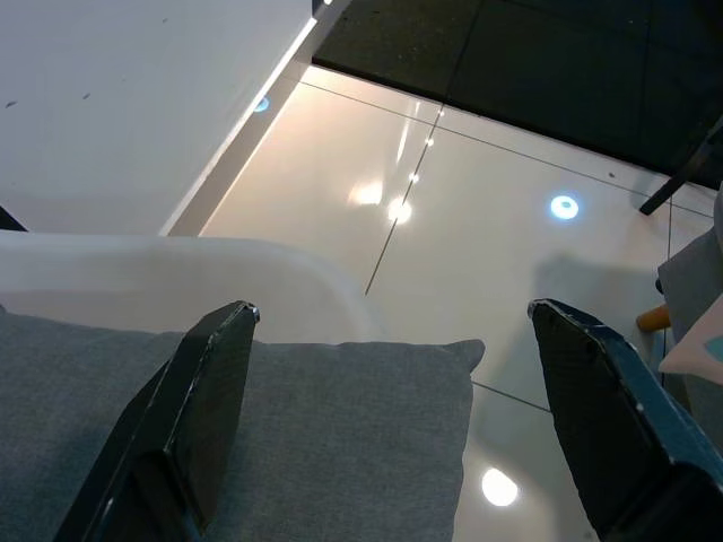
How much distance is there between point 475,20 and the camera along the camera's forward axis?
1.196m

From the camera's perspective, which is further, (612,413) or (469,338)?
(469,338)

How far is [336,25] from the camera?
1158 mm

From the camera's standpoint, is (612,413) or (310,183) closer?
(612,413)

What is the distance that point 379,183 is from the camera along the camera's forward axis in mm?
985

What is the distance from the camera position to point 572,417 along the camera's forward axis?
0.088 m

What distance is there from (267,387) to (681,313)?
2.202ft

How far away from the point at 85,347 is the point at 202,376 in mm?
309

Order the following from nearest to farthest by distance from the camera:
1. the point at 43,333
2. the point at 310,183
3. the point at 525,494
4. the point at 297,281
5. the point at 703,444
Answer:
1. the point at 703,444
2. the point at 43,333
3. the point at 297,281
4. the point at 525,494
5. the point at 310,183

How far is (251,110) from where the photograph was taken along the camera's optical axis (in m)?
0.925

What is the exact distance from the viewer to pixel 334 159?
39.55 inches

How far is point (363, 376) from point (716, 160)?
3.615 ft

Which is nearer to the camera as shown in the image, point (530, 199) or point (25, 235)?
point (25, 235)

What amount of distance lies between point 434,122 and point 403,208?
9.88 inches

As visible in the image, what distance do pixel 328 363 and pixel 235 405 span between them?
0.729ft

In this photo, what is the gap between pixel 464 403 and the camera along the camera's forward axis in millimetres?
307

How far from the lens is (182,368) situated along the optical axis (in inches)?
3.09

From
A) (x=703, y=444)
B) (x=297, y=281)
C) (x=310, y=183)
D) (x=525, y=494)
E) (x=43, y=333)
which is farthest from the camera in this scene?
(x=310, y=183)

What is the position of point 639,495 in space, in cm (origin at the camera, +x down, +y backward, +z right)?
(3.4, -6.8, 4.2)

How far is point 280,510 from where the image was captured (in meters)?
0.259

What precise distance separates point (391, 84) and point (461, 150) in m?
0.242

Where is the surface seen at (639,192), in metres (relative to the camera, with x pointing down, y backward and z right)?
(-0.172, -1.014, 0.631)

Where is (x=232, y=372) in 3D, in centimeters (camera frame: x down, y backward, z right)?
(2.1, -9.4, -2.6)
